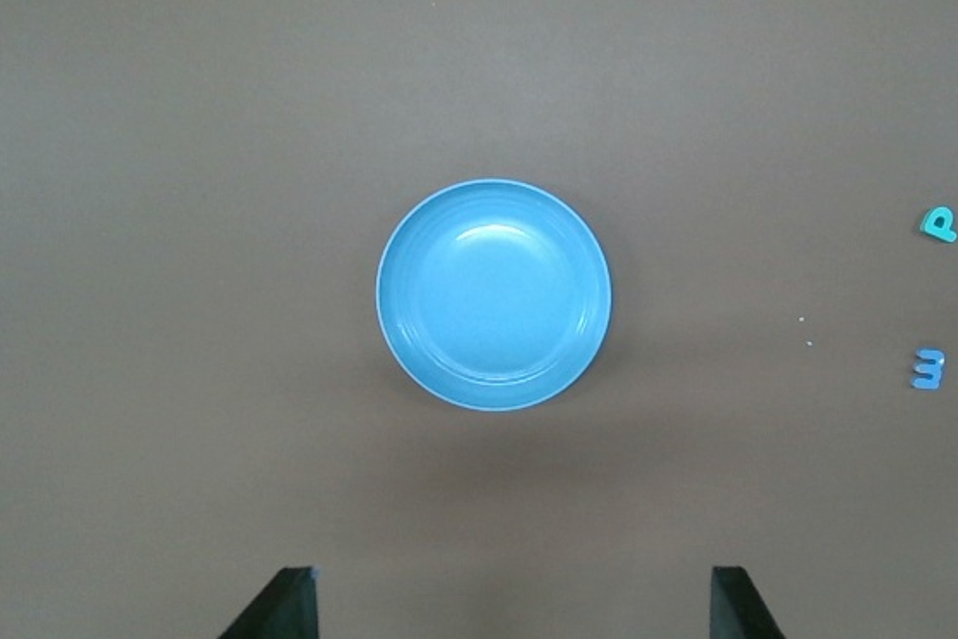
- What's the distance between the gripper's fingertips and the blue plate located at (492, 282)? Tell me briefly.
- Measured from the fingertips, the blue plate located at (492, 282) is 43.1 cm away.
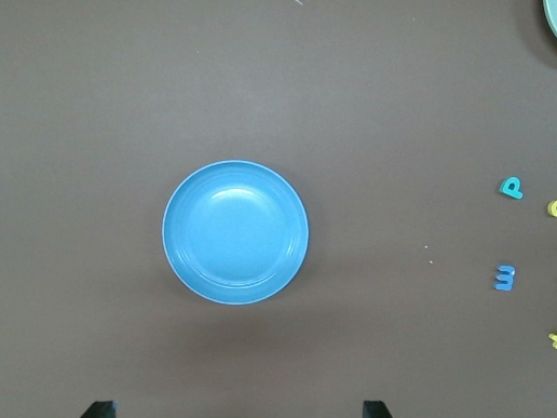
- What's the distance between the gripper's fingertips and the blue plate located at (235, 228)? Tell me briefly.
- Measured from the fingertips, the blue plate located at (235, 228) is 43.2 cm away.
